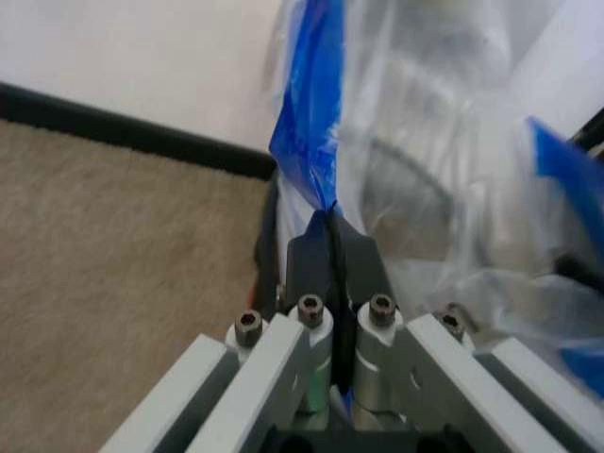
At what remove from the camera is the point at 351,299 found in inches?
3.71

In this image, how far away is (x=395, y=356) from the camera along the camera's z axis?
82 mm

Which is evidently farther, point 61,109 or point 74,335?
point 61,109

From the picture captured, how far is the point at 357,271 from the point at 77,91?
504mm

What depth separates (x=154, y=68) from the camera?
0.432 m

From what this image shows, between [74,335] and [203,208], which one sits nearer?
[74,335]

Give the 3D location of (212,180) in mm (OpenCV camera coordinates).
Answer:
(-160, -61, 550)

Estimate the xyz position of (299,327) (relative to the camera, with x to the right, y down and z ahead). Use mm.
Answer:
(-1, 19, 78)

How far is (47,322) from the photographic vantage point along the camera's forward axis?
36.6 centimetres

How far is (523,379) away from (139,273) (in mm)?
460

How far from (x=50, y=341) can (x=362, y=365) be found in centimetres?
42.1

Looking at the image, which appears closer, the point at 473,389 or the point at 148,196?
the point at 473,389

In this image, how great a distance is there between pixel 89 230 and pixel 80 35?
19.3 cm

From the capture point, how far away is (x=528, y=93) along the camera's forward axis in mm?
551

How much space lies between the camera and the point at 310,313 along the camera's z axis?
0.087 metres

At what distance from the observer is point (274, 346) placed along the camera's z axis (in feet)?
0.240

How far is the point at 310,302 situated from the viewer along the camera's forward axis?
0.092 meters
